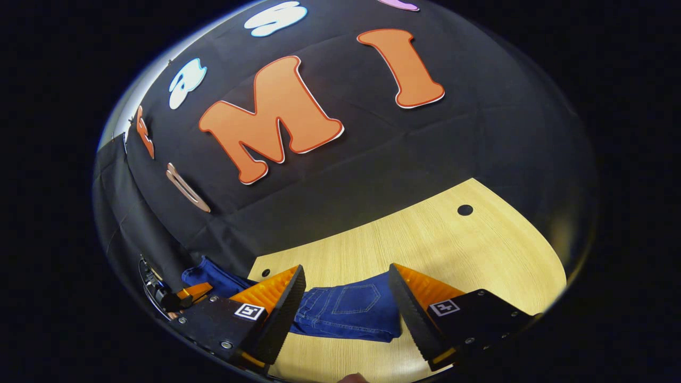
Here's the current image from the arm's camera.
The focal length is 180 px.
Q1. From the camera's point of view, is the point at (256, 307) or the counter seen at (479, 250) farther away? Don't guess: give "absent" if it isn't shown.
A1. the counter seen at (479, 250)

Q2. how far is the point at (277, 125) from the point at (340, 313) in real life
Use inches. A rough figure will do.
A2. 21 in

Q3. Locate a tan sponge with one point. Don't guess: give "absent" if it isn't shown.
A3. absent

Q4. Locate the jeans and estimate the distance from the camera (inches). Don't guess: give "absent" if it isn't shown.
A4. (351, 314), 12 in

